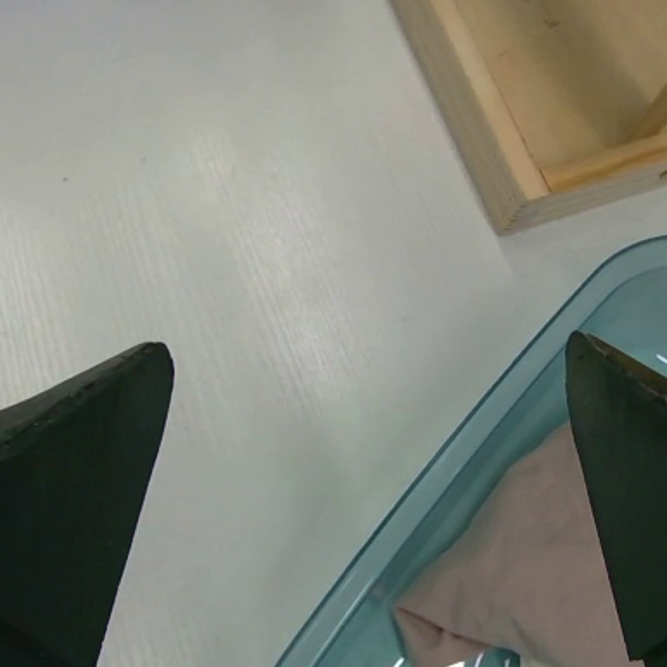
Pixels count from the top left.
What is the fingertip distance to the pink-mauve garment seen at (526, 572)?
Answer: 0.210 m.
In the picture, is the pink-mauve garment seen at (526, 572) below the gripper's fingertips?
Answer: Yes.
